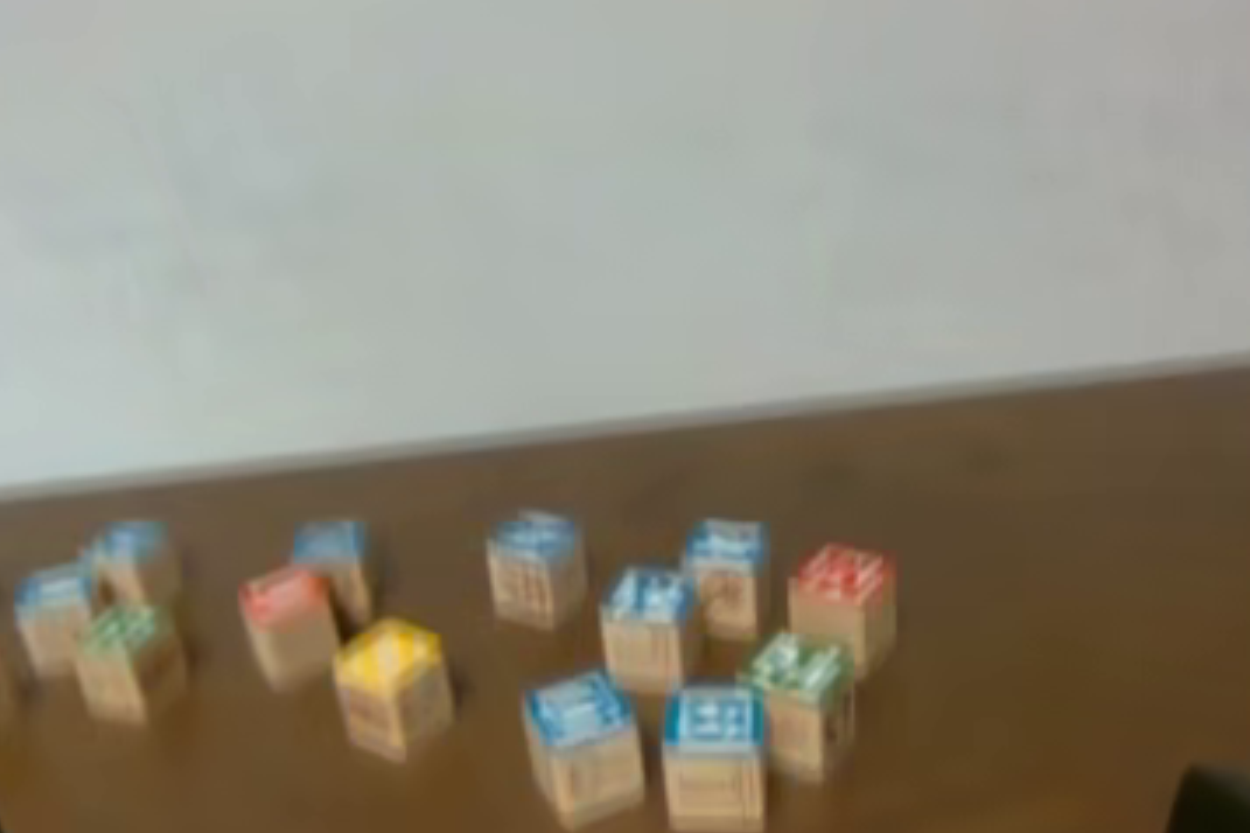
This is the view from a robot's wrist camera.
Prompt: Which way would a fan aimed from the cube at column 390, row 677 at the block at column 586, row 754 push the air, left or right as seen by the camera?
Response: Right.

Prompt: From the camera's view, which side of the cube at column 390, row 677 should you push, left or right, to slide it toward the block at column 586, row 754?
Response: Left.

